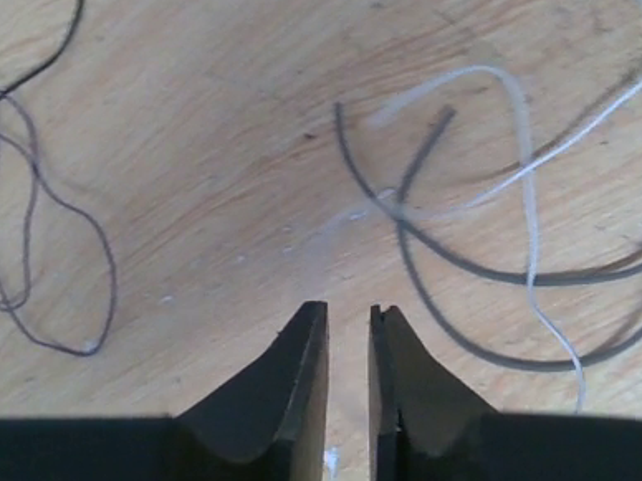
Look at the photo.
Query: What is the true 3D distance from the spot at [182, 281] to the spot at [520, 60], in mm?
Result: 187
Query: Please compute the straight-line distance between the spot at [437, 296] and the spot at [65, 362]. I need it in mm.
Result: 230
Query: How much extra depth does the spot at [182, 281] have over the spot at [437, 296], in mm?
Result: 63
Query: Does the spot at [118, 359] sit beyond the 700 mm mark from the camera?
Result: Nope.
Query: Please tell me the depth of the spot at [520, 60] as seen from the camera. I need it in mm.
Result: 228
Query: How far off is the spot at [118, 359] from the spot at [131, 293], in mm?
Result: 41
